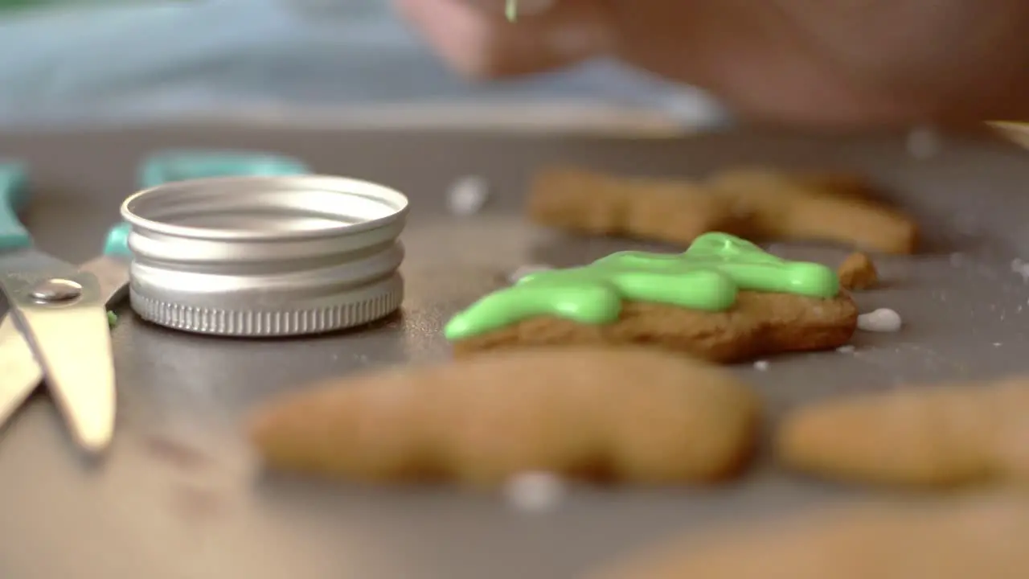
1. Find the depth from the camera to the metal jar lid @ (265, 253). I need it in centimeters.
30 centimeters
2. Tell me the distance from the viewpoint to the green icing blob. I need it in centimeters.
29 centimeters
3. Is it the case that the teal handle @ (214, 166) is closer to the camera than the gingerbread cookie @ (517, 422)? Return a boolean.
False
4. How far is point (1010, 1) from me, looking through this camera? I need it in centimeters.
44 centimeters
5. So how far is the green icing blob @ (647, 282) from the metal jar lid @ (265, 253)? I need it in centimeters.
7 centimeters
